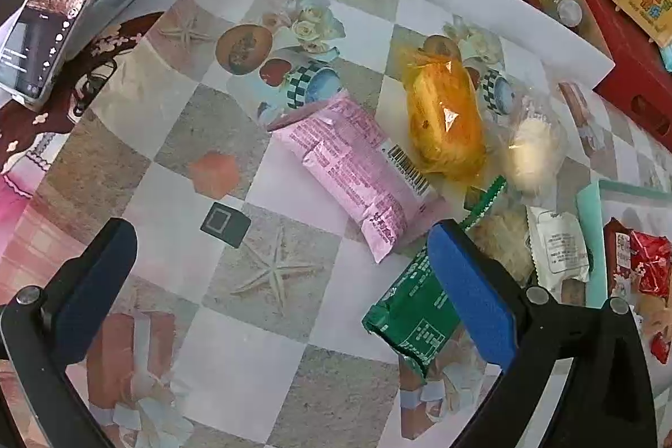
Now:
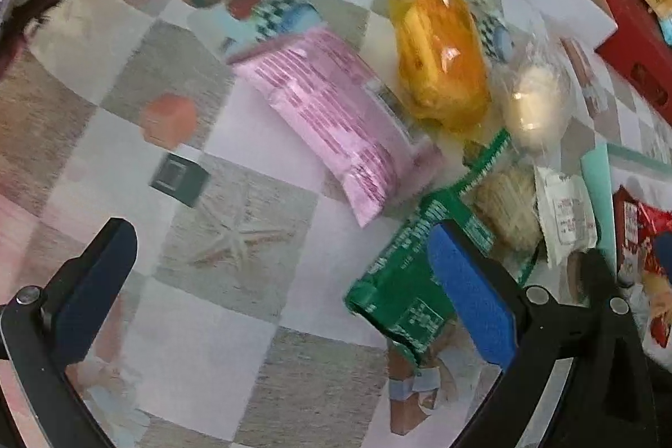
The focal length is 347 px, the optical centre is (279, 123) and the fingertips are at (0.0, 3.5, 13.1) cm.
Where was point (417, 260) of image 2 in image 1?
[422, 289]
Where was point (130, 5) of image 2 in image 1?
[176, 71]
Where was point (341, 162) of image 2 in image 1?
[361, 211]
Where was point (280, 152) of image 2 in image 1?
[310, 203]
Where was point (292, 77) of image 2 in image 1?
[320, 141]
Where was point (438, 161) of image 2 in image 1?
[441, 208]
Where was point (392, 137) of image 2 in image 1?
[402, 190]
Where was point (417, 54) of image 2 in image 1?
[424, 115]
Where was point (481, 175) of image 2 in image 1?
[479, 217]
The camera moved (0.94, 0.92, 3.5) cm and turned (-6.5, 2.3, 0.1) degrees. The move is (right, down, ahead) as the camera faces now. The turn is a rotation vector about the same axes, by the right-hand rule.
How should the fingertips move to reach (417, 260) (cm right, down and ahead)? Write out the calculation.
Same point in image 1: (422, 289)
Lens distortion: too large to triangulate
Depth ≈ 13.3 cm
Right of the camera ≈ 5.9 cm
Down from the camera ≈ 5.9 cm
From the fingertips = (right, down, depth) - fingertips = (5.9, 5.9, 13.3) - (0.0, 3.5, 13.1) = (5.9, 2.4, 0.2) cm
Is that point where the fingertips would close? no
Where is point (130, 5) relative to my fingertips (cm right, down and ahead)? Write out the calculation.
Same point in image 1: (176, 71)
Lens distortion: too large to triangulate
Depth ≈ 19.1 cm
Right of the camera ≈ -9.2 cm
Down from the camera ≈ -7.2 cm
From the fingertips = (right, down, depth) - fingertips = (-9.2, -7.2, 19.1) - (0.0, 3.5, 13.1) = (-9.2, -10.7, 6.0) cm
Is that point where the fingertips would close? no
